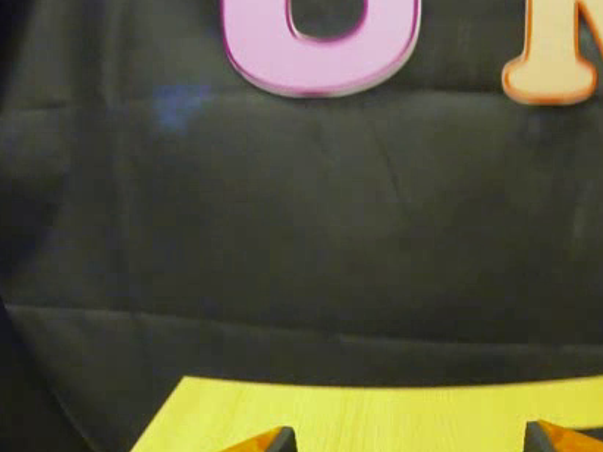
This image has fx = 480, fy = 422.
Input: For the log: distance between the yellow table at x=382, y=429 and the point at x=593, y=319?
[A] 15.6 centimetres
[B] 31.0 centimetres
Output: [B] 31.0 centimetres
Input: which of the point at x=35, y=119 and the point at x=512, y=214 does the camera see from farther away
[A] the point at x=35, y=119
[B] the point at x=512, y=214
Output: [A] the point at x=35, y=119
Input: How much distance lies between the point at x=477, y=370 and the point at x=512, y=214, point to point?
[A] 23.4 centimetres
[B] 63.9 centimetres
[C] 38.6 centimetres
[D] 105.8 centimetres
Output: [A] 23.4 centimetres
Input: Which of the yellow table at x=382, y=429 and the point at x=210, y=241 is at the front, depth-wise?
[A] the point at x=210, y=241
[B] the yellow table at x=382, y=429
Output: [B] the yellow table at x=382, y=429
Input: Which one's further back, the point at x=295, y=187 or the point at x=84, y=350?
[A] the point at x=295, y=187
[B] the point at x=84, y=350
Output: [B] the point at x=84, y=350
